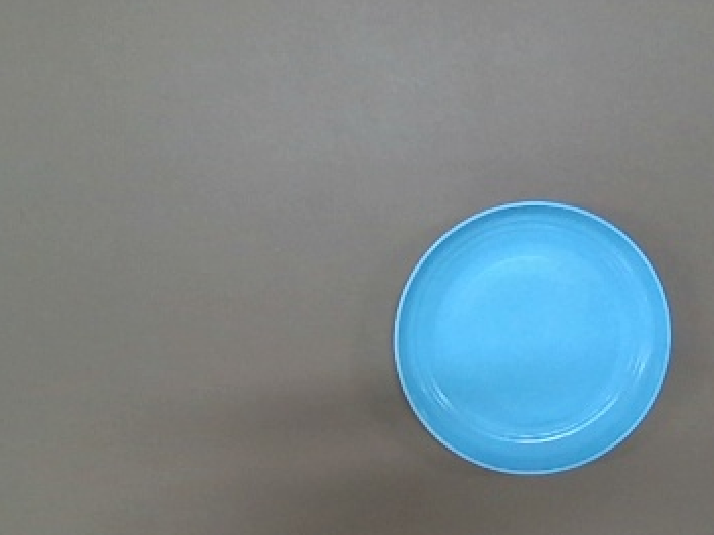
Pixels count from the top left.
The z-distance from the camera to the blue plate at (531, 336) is 567 millimeters.
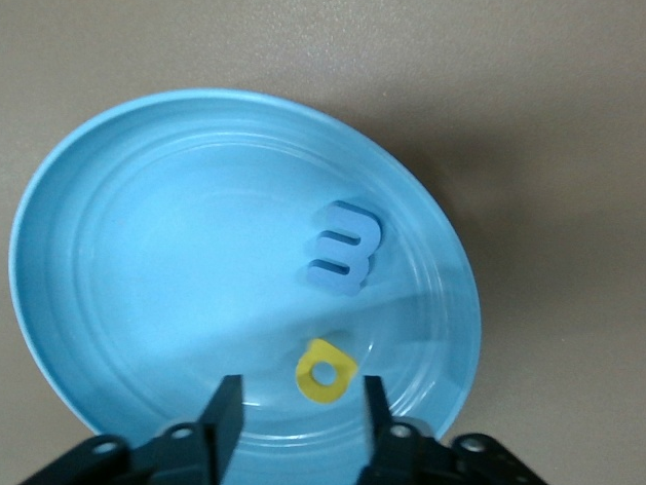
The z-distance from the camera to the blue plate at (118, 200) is 166 millimeters.
